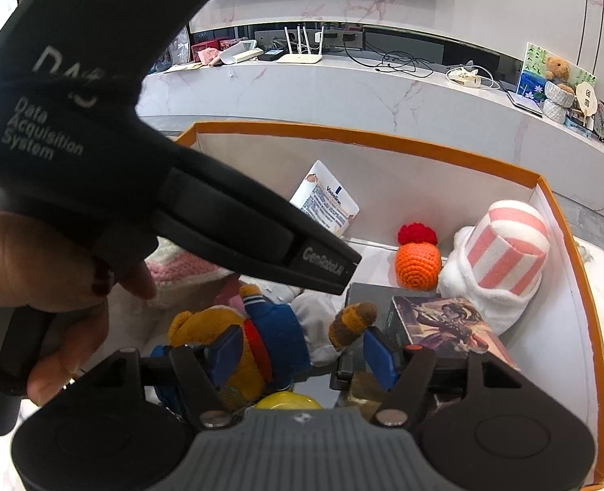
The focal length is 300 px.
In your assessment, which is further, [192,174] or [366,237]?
[366,237]

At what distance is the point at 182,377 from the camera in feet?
0.238

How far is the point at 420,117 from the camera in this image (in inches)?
46.55

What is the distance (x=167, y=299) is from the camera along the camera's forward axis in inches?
7.02

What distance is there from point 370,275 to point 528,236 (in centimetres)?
13.8

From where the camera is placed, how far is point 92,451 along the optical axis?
0.037 meters

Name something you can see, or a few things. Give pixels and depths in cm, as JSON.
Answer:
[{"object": "blue jacket", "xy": [265, 343], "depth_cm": 15.5}]

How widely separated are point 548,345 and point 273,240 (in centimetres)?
16.0

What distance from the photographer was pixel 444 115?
1.146 meters

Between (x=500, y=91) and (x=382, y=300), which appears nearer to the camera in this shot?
(x=382, y=300)

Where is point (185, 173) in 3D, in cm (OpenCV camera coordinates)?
(-3.1, -1.9, 7.3)

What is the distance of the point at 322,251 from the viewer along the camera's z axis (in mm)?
93

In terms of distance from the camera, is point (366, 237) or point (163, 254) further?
point (366, 237)

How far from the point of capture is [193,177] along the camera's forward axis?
73mm

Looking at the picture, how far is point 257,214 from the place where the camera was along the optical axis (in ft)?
0.259

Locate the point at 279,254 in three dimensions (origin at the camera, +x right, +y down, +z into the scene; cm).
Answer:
(-0.7, 0.2, 8.5)

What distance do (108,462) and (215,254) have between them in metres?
0.060

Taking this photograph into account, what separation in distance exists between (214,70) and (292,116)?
0.447 meters
